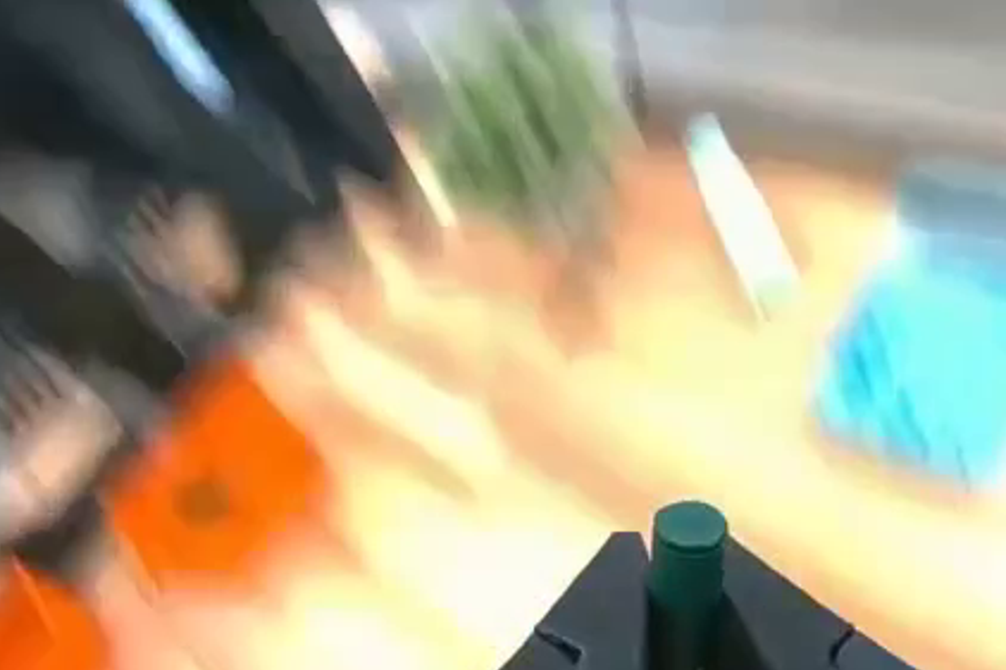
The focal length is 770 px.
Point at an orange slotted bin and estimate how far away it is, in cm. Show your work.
Position in the image: (220, 485)
Endpoints: (144, 573), (282, 412)
Span in the image = √((282 - 144)² + (573 - 412)²) = 212 px
Physical span ≈ 15.3 cm
Depth = focal length · physical span / span in the image = 770 · 15.3 / 212 = 55.6 cm
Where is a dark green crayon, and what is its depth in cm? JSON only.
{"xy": [687, 523], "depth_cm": 8.8}
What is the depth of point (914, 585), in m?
0.399
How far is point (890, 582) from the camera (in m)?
0.404
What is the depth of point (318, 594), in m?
0.557
